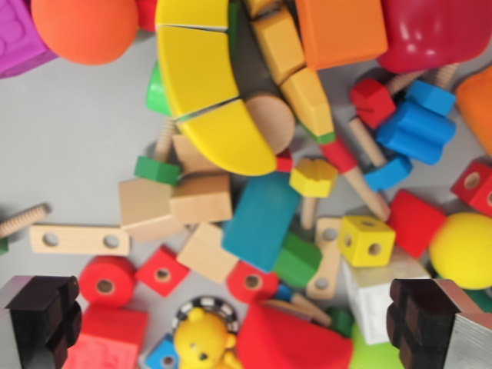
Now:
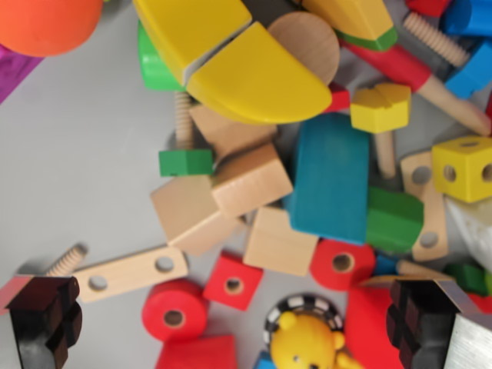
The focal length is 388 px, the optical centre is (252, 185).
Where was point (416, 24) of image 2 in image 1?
[356, 127]
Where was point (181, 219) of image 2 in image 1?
[138, 211]
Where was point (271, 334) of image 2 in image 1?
[180, 321]
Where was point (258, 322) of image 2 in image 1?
[172, 309]
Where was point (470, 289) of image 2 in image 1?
[337, 330]
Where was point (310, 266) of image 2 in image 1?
[227, 277]
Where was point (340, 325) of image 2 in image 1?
[235, 329]
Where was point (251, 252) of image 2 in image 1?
[185, 253]
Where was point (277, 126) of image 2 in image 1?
hidden
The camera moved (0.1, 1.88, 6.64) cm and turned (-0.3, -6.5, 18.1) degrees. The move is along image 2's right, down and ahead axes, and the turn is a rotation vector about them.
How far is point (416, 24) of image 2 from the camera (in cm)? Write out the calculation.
Same point in image 1: (356, 127)
Lens distortion: small
Without the rotation = (356, 127) rotated by (0.3, 6.5, -18.1) degrees = (379, 85)
Shift in y = 85 - 24 = 61 px
Pixels from centre = 85 - 185 = -100 px
Depth = (focal length · move down - pixels from centre · move ahead) / shift = (388 · 1.88 - (-100) · 6.64) / 61 = (729.44 - (-664)) / 61 = 1393.44 / 61 = 22.8 cm
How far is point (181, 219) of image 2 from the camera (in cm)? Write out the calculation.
Same point in image 1: (138, 211)
Lens distortion: small
Without the rotation = (138, 211) rotated by (0.3, 6.5, -18.1) degrees = (197, 235)
Shift in x = 197 - 181 = 16 px
Pixels from centre = 197 - 252 = -55 px
Depth = (focal length · move right - pixels from centre · move ahead) / shift = (388 · 0.1 - (-55) · 6.64) / 16 = (38.8 - (-365.2)) / 16 = 404 / 16 = 25.2 cm
